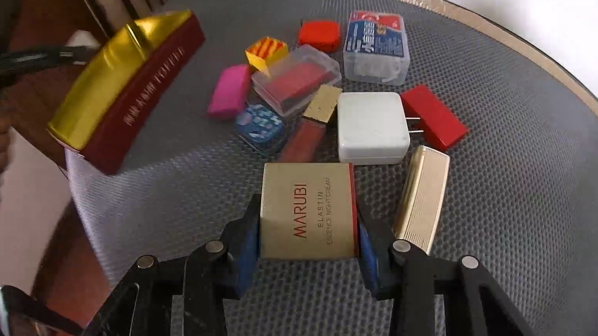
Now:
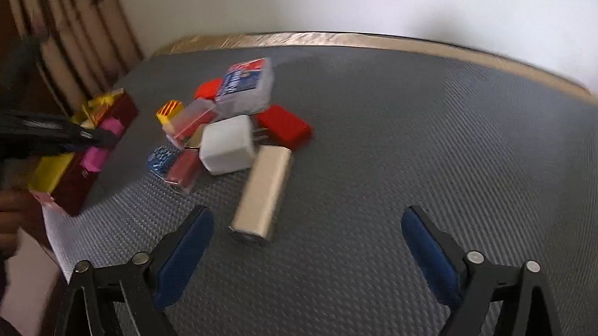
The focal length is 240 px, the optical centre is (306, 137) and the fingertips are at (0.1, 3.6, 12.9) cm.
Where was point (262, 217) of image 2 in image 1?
[429, 243]
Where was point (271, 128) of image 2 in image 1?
[422, 119]
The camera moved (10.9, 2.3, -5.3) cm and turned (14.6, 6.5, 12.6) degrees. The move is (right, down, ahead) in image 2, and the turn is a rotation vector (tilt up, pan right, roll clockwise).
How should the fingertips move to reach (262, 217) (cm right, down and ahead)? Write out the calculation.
In image 1: (429, 243)
Lens distortion: too large to triangulate
Depth ≈ 17.0 cm
Right of the camera ≈ -3.3 cm
Down from the camera ≈ 6.0 cm
Offset = (right, down, depth) - fingertips = (-3.3, 6.0, 17.0) - (0.1, 3.6, 12.9) = (-3.4, 2.4, 4.1) cm
Between the fingers? no
